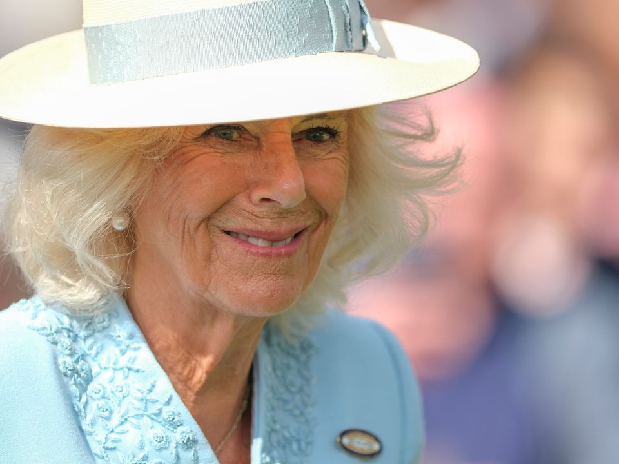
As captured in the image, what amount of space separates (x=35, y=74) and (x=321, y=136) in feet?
2.24

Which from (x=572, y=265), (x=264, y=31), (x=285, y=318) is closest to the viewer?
(x=264, y=31)

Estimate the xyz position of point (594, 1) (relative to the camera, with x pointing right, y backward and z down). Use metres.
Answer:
(1.39, -9.85, -1.12)

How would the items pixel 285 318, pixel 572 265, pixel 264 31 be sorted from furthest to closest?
1. pixel 572 265
2. pixel 285 318
3. pixel 264 31

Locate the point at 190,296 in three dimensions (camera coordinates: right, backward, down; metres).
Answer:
(-0.28, -4.70, 0.15)

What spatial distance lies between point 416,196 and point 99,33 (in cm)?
147

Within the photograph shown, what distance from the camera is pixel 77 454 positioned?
4294 mm

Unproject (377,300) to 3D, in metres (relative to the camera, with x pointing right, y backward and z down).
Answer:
(0.30, -8.90, 0.30)

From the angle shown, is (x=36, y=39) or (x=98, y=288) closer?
(x=98, y=288)

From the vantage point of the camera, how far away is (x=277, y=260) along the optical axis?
4527 mm

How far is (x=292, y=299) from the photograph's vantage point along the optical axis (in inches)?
181

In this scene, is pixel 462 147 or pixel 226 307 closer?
pixel 226 307

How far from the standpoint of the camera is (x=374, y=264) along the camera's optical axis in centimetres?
560

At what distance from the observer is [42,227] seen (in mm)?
4652

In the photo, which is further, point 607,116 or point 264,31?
point 607,116

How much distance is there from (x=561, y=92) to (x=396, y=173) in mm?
4045

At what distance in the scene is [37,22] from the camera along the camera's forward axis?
9498 mm

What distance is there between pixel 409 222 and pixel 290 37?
1539 mm

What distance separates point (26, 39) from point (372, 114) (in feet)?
15.3

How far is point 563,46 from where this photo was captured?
947 cm

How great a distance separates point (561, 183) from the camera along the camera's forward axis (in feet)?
29.8

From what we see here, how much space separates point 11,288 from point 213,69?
484 cm

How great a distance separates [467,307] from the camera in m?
8.64
